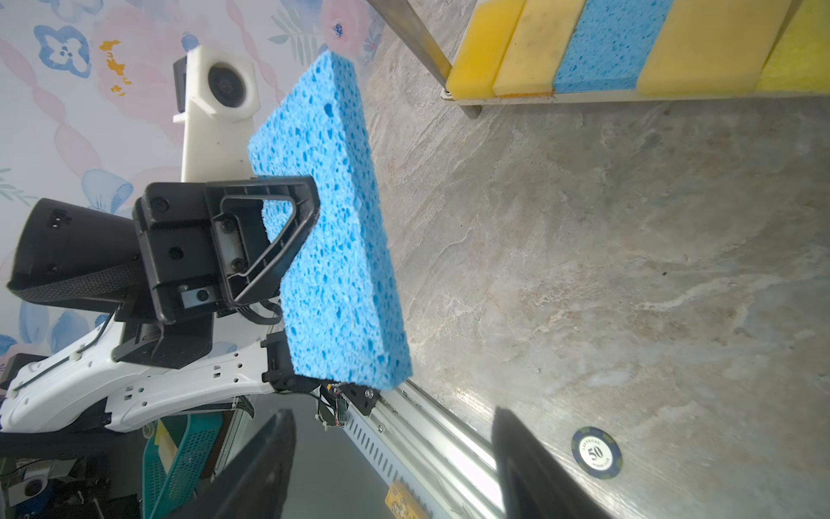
Input: The scourer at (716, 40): move left or right to align with the gripper?
(a) left
(b) right
Output: (a) left
Input: If the scourer stays put, does the blue sponge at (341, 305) need a nudge closer to the camera or farther from the camera to meet it?
(a) closer
(b) farther
Output: (b) farther
Input: Should the robot move its gripper left or right to line up with the blue sponge?
(a) right
(b) left
Output: (b) left
Input: Compared to the blue sponge, is the scourer down or up on screen?
(a) up
(b) down
Output: (a) up
